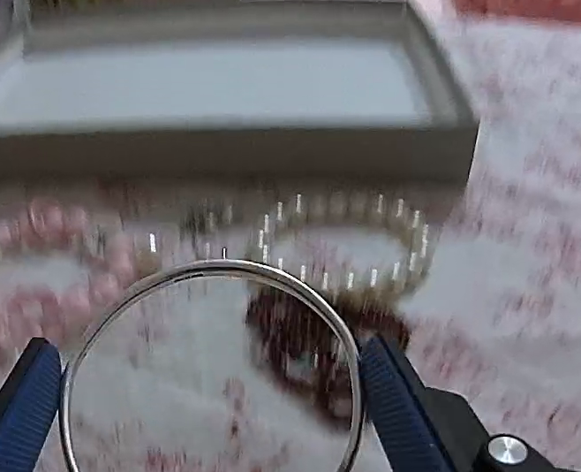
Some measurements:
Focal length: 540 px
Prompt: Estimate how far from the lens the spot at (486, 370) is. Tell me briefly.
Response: I'd estimate 179 mm.

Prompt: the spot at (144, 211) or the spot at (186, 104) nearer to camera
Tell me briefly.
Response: The spot at (144, 211) is closer.

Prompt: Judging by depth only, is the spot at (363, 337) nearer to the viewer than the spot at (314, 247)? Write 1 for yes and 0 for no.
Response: 1

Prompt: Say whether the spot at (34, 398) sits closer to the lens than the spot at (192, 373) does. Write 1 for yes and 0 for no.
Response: 1

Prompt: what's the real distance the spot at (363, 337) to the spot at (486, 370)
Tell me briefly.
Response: Just about 46 mm.

